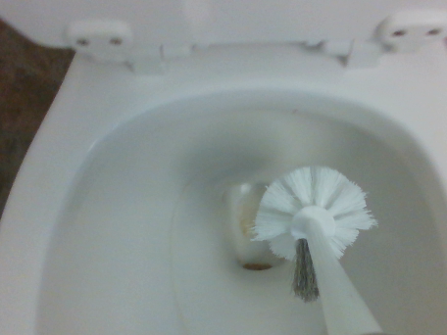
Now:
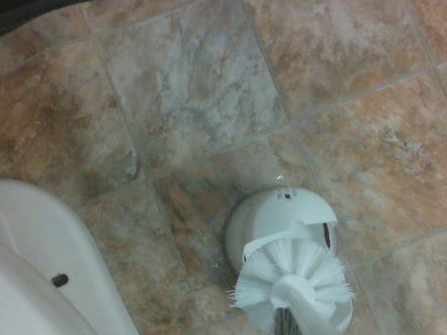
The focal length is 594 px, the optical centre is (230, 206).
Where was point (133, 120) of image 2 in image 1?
hidden
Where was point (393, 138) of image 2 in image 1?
out of view
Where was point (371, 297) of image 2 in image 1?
out of view
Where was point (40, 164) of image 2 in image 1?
hidden
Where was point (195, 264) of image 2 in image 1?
out of view
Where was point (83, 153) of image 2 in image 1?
hidden
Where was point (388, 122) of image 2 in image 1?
out of view
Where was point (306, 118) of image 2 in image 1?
out of view
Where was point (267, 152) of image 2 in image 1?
out of view
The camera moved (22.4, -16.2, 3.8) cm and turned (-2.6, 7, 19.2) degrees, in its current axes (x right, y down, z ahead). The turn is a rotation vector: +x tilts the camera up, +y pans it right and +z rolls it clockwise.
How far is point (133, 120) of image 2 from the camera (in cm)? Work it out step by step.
In image 1: hidden, so can't triangulate
Depth by eye: about 76.1 cm
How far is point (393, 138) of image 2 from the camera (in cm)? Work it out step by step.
In image 1: out of view, so can't triangulate
Depth by eye: about 76.5 cm
